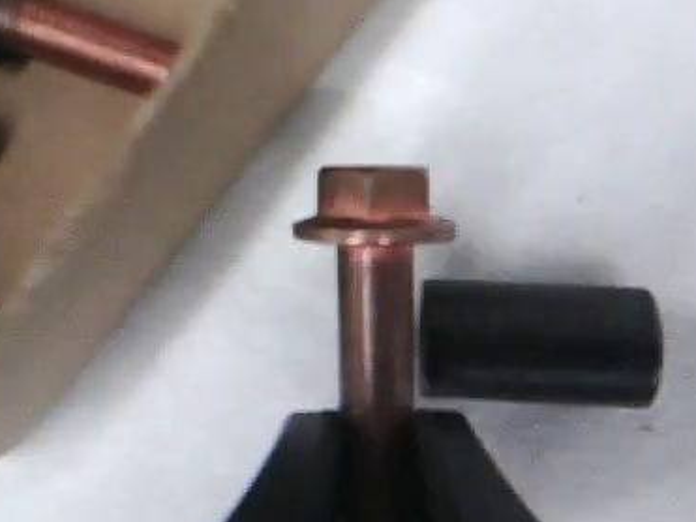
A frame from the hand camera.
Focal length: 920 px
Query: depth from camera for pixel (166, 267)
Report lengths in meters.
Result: 0.150 m
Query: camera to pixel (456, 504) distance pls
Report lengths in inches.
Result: 3.6 in
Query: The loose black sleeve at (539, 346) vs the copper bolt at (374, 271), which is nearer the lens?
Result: the copper bolt
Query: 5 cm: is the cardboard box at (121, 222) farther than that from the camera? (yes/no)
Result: yes
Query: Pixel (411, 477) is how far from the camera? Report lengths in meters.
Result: 0.108 m
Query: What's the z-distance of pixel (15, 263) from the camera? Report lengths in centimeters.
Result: 15.0 cm
